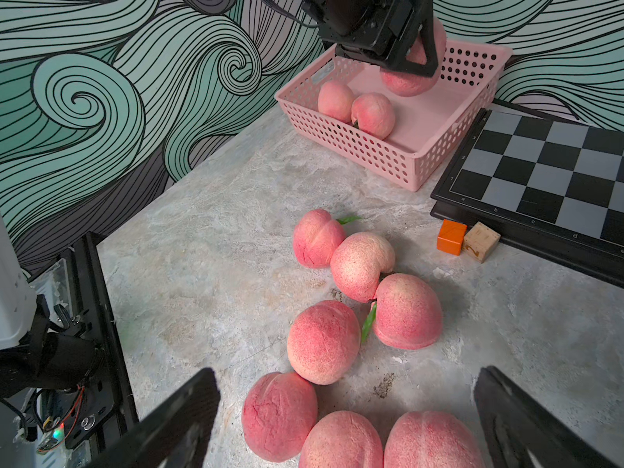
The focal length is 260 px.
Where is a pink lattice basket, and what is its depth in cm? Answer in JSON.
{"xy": [422, 122], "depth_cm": 47.3}
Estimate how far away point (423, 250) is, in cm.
35.9
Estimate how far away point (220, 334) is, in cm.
37.2
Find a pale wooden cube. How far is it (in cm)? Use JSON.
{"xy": [481, 239], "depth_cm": 31.5}
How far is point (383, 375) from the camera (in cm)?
29.4
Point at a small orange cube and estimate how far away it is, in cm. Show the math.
Pixel: (450, 238)
Endpoints: (446, 252), (455, 222)
Size in the image = √((455 - 446)² + (252 - 222)²) = 31 px
Real size ≈ 3.8 cm
Depth = focal length · real size / size in the image = 260 · 3.8 / 31 = 31.9 cm
